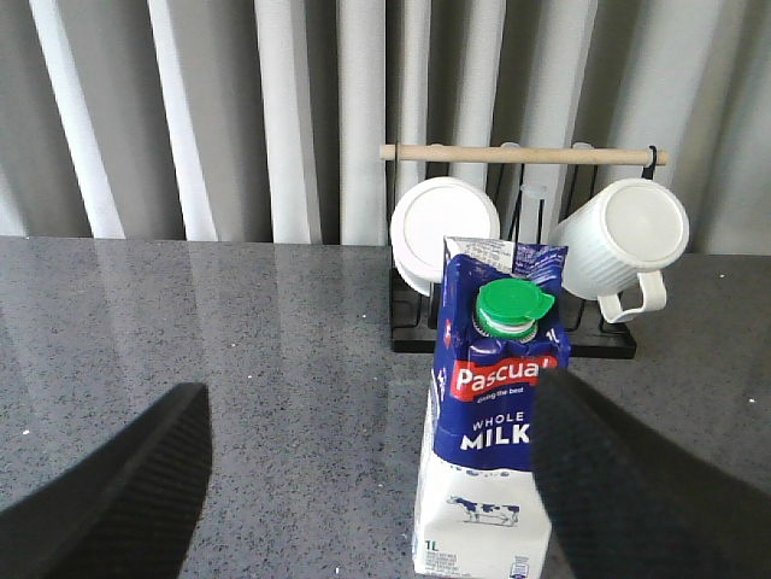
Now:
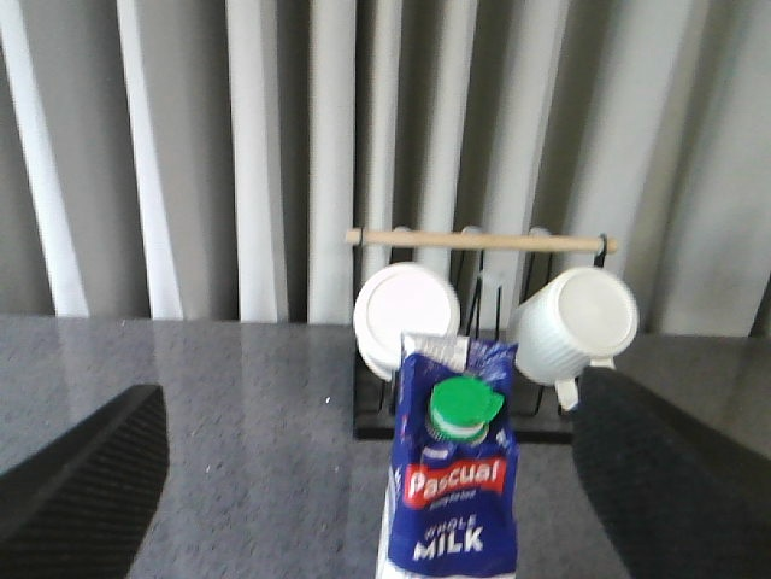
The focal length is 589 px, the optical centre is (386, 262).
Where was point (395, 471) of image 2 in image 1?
[438, 373]
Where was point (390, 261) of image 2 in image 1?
[426, 176]
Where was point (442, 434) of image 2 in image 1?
[490, 332]
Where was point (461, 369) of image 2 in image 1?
[509, 271]
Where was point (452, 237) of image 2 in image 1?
[490, 150]
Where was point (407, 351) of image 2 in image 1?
[451, 254]
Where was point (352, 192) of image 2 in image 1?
[386, 106]
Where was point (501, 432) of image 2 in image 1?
[551, 331]
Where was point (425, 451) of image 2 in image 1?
[473, 348]
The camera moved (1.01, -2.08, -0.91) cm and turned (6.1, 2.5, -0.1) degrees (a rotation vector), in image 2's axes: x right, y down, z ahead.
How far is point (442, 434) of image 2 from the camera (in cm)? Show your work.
Same point in image 1: (490, 332)
Lens distortion: small
Corrected for the turn = (490, 332) rotated by (-6.1, -2.5, 0.1) degrees = (465, 396)
Disparity in y = 396 - 434 = -38 px
Pixels from centre = 396 - 262 = 134 px
Depth = (focal length × move down - pixels from centre × move ahead) / disparity = (589 × (-2.08) - 134 × (-0.91)) / (-38) = (-1225.12 - (-121.94)) / (-38) = -1103.18 / (-38) = 29.0 cm
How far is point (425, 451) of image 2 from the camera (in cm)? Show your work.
Same point in image 1: (473, 348)
Lens distortion: small
Corrected for the turn = (473, 348) rotated by (-6.1, -2.5, 0.1) degrees = (448, 413)
Disparity in y = 413 - 451 = -38 px
Pixels from centre = 413 - 262 = 151 px
Depth = (focal length × move down - pixels from centre × move ahead) / disparity = (589 × (-2.08) - 151 × (-0.91)) / (-38) = (-1225.12 - (-137.41)) / (-38) = -1087.71 / (-38) = 28.6 cm
